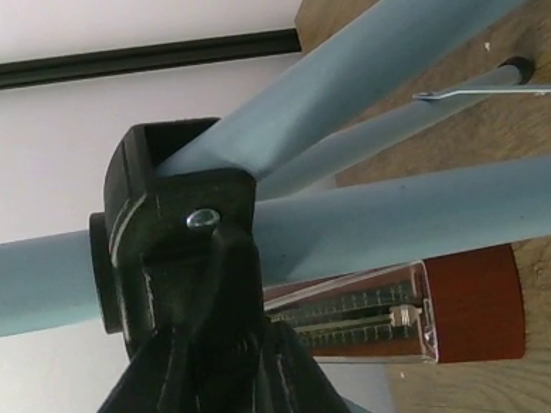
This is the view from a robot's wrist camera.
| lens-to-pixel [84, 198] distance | 75.4 cm. |
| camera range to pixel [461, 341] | 42.3 cm. |
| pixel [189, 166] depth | 9.2 cm. |
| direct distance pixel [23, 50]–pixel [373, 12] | 75.8 cm. |
